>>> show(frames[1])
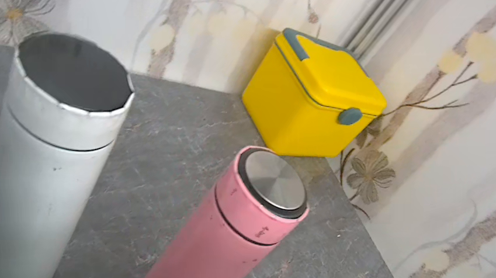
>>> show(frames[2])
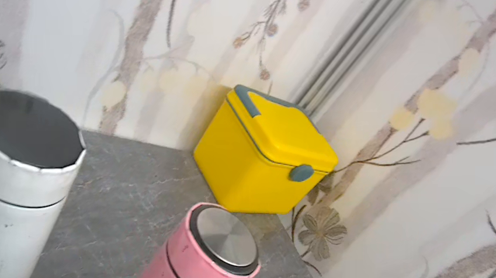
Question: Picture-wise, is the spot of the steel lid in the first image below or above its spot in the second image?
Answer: Above.

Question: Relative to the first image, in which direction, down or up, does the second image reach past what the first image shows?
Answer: Up.

